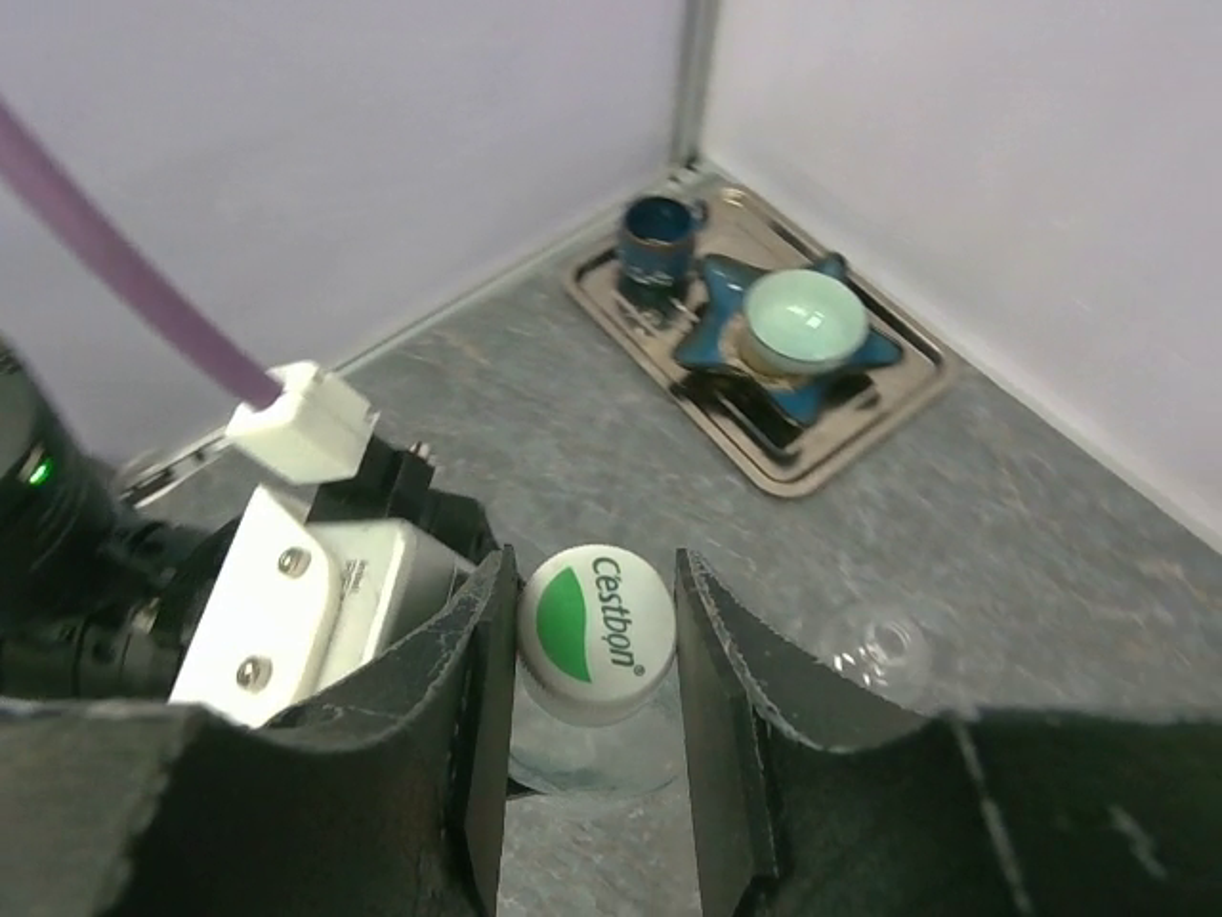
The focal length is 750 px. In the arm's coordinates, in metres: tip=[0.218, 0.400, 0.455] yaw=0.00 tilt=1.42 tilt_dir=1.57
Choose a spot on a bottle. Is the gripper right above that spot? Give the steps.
Bottle: at (596, 696)
Where the gripper would land: (597, 564)
Offset right in the image ≈ -0.001 m
Offset up in the image ≈ -0.025 m
Image right, in the arm's axes = (cos(yaw), sin(yaw)) = (cos(0.00), sin(0.00)) = (1.000, 0.000)
Image up, in the arm's axes = (-sin(yaw), cos(yaw)) = (0.000, 1.000)
Move = offset right × image right + offset up × image up = -0.001 × (1.000, 0.000) + (-0.025) × (0.000, 1.000) = (-0.001, -0.025) m
New position = tip + move = (0.218, 0.400) + (-0.001, -0.025) = (0.217, 0.375) m
Distance to move = √((-0.001)² + (-0.025)²) = 0.025 m
Lined up (within 0.02 m)? 0.025 ≥ 0.02, so no
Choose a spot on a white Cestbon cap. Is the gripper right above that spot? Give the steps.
White Cestbon cap: at (596, 612)
Where the gripper would land: (597, 564)
Offset right in the image ≈ -0.001 m
Offset up in the image ≈ -0.010 m
Image right, in the arm's axes = (cos(yaw), sin(yaw)) = (cos(0.00), sin(0.00)) = (1.000, 0.000)
Image up, in the arm's axes = (-sin(yaw), cos(yaw)) = (0.000, 1.000)
Move = offset right × image right + offset up × image up = -0.001 × (1.000, 0.000) + (-0.010) × (0.000, 1.000) = (-0.001, -0.010) m
New position = tip + move = (0.218, 0.400) + (-0.001, -0.010) = (0.217, 0.390) m
Distance to move = √((-0.001)² + (-0.010)²) = 0.010 m
Lined up (within 0.02 m)? 0.010 < 0.02, so yes
